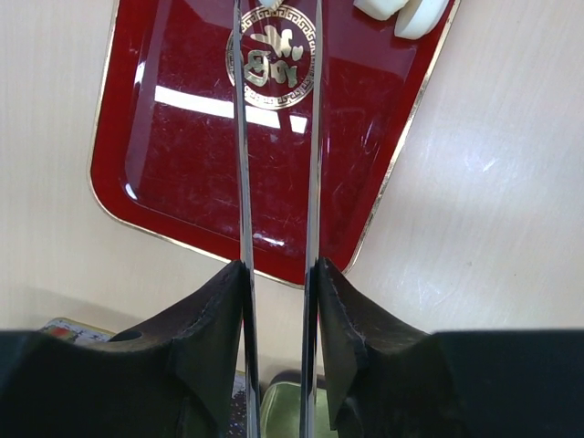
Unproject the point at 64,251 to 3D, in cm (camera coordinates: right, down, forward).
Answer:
(-16.2, 2.1, 25.3)

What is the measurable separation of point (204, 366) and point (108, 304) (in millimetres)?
213

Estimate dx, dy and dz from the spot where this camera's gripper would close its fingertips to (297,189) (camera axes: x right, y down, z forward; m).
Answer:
(0.007, -0.039, 0.071)

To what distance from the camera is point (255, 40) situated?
0.202 meters

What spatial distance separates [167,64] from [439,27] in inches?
5.93

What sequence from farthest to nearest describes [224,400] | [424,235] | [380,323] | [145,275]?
[145,275] > [424,235] > [224,400] > [380,323]

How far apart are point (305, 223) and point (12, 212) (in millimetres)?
206

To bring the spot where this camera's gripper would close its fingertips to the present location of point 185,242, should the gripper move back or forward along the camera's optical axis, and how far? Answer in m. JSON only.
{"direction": "forward", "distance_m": 0.071}

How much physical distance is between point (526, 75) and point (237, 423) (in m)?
0.266

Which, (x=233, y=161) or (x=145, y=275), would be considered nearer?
(x=233, y=161)

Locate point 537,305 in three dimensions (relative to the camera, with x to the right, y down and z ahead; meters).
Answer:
(0.151, 0.052, 0.221)

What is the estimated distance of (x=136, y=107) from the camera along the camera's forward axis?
8.62 inches

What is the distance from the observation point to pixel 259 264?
222 millimetres

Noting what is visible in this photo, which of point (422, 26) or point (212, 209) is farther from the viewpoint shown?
point (212, 209)

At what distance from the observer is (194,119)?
0.712 feet

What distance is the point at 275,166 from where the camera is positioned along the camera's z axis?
219 millimetres

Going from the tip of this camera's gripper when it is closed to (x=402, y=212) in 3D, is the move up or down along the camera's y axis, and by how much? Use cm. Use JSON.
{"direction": "up", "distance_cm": 2.5}

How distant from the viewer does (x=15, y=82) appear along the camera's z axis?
22.5 cm

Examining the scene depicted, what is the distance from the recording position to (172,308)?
95 mm

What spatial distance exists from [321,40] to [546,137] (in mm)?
135

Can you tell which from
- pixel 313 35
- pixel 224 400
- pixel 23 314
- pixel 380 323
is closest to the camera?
pixel 380 323

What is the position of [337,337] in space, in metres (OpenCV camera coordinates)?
(0.010, 0.027, 0.085)

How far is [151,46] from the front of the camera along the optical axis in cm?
20.9

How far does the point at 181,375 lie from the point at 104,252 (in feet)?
0.703

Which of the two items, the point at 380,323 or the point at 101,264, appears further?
the point at 101,264

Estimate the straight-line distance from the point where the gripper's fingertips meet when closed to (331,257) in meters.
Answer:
0.081

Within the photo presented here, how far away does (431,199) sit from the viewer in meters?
0.213
